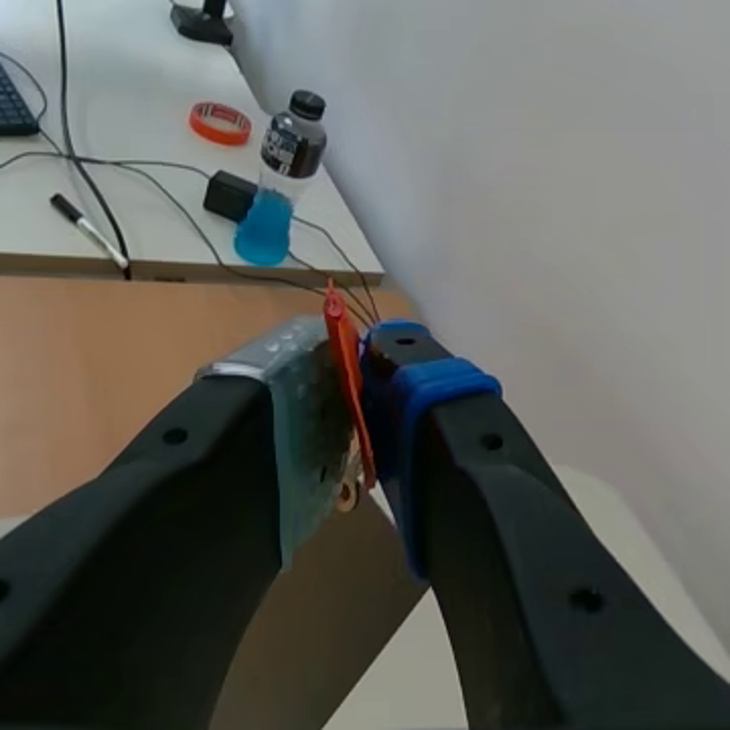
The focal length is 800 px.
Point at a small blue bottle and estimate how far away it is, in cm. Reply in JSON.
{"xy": [293, 147], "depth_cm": 90.2}
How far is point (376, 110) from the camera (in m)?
1.149
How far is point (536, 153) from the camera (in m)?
0.869
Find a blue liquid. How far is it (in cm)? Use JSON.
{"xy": [262, 242], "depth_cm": 100.0}
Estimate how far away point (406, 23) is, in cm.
107.9
